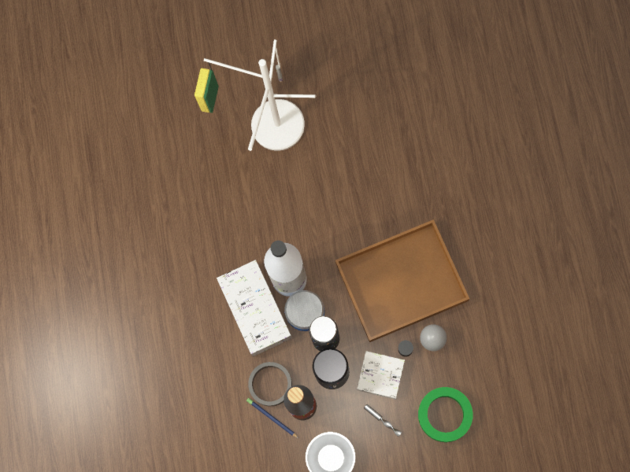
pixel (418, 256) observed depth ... 2.52 meters.
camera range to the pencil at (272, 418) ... 2.45 meters.
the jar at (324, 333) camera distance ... 2.36 meters.
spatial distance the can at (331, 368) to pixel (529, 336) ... 0.44 meters.
